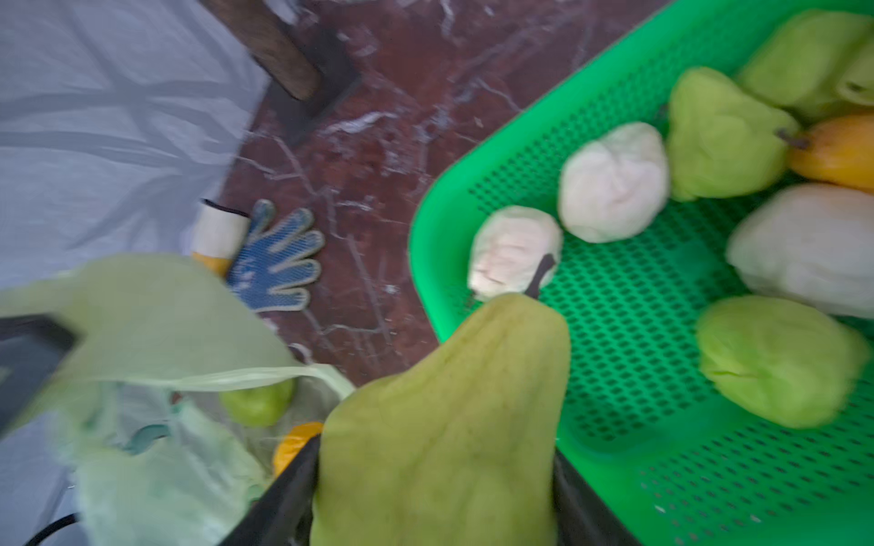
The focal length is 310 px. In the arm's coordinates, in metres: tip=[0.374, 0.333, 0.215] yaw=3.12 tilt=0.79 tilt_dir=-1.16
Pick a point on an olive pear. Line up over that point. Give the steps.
Olive pear: pixel (445, 426)
Going straight down, the gripper lands at: (428, 449)
Error right in the image ≈ 0.012 m
Error up in the image ≈ 0.010 m
Image right, in the arm's axes = (cos(yaw), sin(yaw)) = (cos(3.12), sin(3.12)) = (-1.000, 0.022)
Image up, in the arm's axes = (-sin(yaw), cos(yaw)) = (-0.022, -1.000)
Move = error right × image right + error up × image up = 0.012 × (-1.000, 0.022) + 0.010 × (-0.022, -1.000) = (-0.012, -0.010) m
Target = tip + move = (0.374, 0.333) + (-0.012, -0.010) = (0.362, 0.323) m
Distance to move = √((-0.012)² + (-0.010)²) = 0.016 m
Lined up before moving (within 0.02 m)? 0.016 < 0.02, so yes
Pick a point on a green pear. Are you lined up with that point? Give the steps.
Green pear: pixel (258, 401)
Going straight down, the gripper lands at: (428, 449)
Error right in the image ≈ -0.257 m
Error up in the image ≈ -0.020 m (measured in the arm's xy plane; from this camera angle, the point appears above the landing spot)
Image right, in the arm's axes = (cos(yaw), sin(yaw)) = (cos(3.12), sin(3.12)) = (-1.000, 0.022)
Image up, in the arm's axes = (-sin(yaw), cos(yaw)) = (-0.022, -1.000)
Move = error right × image right + error up × image up = -0.257 × (-1.000, 0.022) + (-0.020) × (-0.022, -1.000) = (0.257, 0.014) m
Target = tip + move = (0.374, 0.333) + (0.257, 0.014) = (0.631, 0.347) m
Distance to move = √(0.257² + 0.014²) = 0.257 m
Lined up (within 0.02 m)? 0.257 ≥ 0.02, so no
